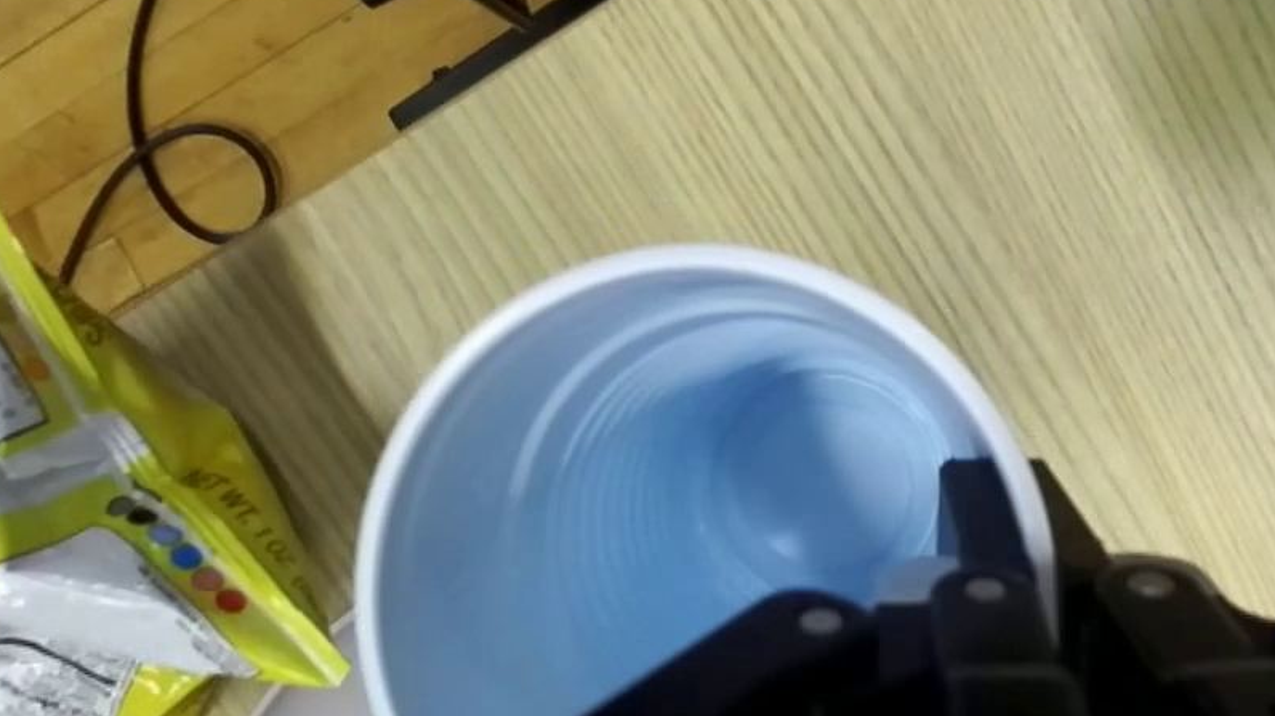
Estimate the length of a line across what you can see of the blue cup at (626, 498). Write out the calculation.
Actual size ≈ 8.9 cm
Endpoints: (355, 588), (976, 384)
Size in the image = √((976 - 355)² + (588 - 384)²) = 654 px
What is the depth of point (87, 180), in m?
1.069
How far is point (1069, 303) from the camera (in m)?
0.284
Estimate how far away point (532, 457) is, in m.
0.194
